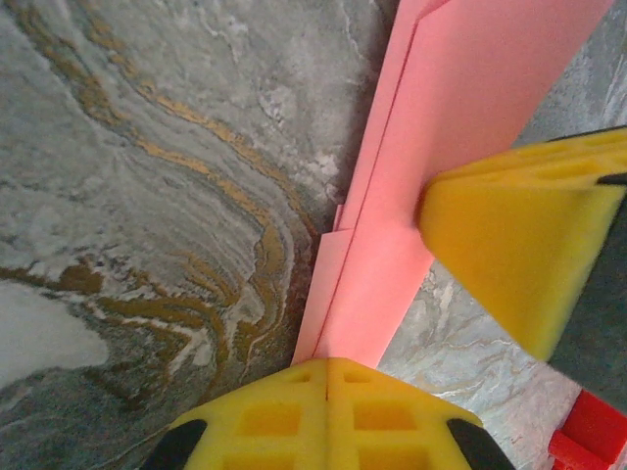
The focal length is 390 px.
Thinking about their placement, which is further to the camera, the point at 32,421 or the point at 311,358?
the point at 311,358

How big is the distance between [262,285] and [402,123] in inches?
1.75

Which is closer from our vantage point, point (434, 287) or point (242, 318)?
point (242, 318)

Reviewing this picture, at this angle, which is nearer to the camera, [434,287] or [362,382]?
[362,382]

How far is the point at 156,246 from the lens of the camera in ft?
0.198

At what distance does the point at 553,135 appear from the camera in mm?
128

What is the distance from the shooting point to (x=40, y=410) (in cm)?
5.8

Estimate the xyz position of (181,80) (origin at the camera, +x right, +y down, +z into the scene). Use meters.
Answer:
(-0.020, -0.022, 0.055)

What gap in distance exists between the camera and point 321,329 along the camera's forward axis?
8.7 centimetres

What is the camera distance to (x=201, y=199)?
63 mm

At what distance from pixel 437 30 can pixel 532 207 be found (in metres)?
0.041

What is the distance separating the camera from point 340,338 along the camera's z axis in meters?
0.092

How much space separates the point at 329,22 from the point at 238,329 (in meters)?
0.059

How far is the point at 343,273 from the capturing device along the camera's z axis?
8.5cm

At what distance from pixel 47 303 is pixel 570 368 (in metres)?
0.086

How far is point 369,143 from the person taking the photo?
0.079 metres

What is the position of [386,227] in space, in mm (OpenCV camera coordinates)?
(16, -2, 89)

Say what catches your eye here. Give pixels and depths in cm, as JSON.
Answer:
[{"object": "pink paper plane", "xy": [470, 88], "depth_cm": 9.2}]
